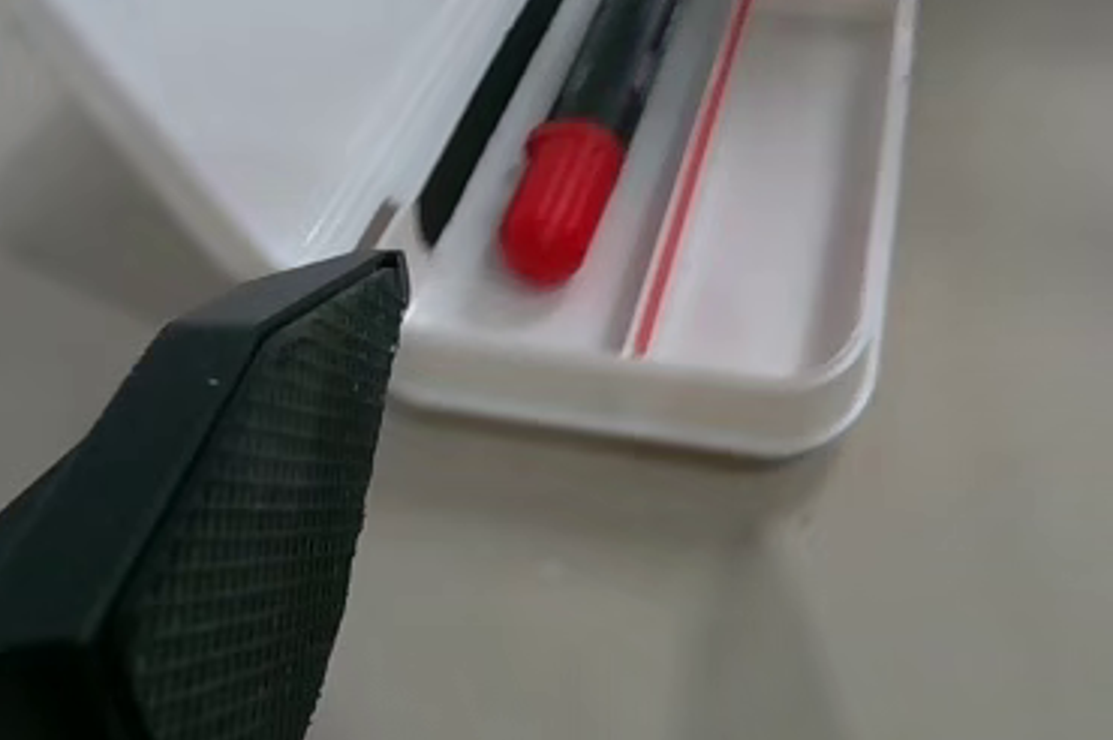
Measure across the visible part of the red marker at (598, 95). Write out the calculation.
True size ≈ 1.6 cm
Opposite edges: (566, 81), (641, 113)
Apparent size = √((641 − 566)² + (113 − 81)²) = 82 px
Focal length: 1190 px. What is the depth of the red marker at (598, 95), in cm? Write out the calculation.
Depth = focal length × true size / apparent size = 1190 × 1.6 / 82 = 23.2 cm
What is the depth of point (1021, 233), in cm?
21.9
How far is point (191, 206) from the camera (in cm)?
16.7
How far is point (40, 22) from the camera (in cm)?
14.9
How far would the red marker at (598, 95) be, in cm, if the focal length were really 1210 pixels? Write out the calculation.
Depth = focal length × true size / apparent size = 1210 × 1.6 / 82 = 23.6 cm
